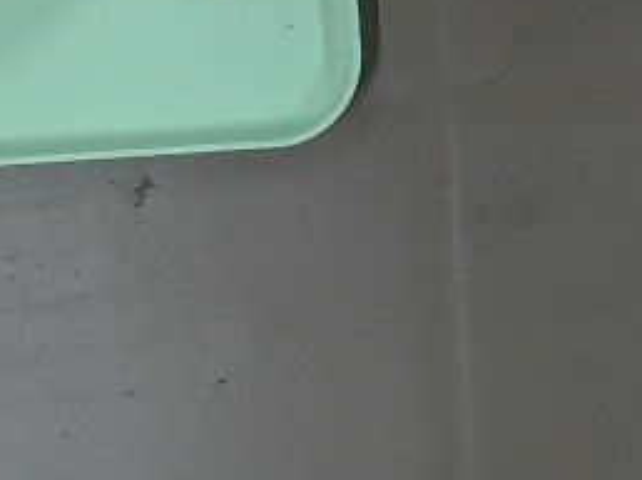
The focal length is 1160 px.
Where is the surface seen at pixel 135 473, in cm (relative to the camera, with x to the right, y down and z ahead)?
(-7.4, 9.4, 47.5)

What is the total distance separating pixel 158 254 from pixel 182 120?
0.054 m

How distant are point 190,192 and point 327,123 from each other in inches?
2.39

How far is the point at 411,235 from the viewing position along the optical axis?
17.76 inches

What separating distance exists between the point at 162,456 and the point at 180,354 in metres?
0.043

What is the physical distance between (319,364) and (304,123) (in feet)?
0.316

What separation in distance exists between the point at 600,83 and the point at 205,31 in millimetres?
153

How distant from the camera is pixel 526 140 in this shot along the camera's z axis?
442 millimetres

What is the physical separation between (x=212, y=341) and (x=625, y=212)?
0.170 meters

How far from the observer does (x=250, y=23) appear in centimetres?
43.8

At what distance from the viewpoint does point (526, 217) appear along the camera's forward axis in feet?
1.469

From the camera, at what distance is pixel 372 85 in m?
0.441

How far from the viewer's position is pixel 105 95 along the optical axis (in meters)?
0.446

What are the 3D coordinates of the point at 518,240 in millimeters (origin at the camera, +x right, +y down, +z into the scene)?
(78, 0, 449)

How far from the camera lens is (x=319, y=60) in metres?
0.440

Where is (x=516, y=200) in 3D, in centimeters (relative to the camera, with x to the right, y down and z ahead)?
(7.6, -1.6, 44.7)

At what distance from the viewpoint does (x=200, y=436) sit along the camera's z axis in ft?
1.544

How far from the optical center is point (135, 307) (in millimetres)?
462
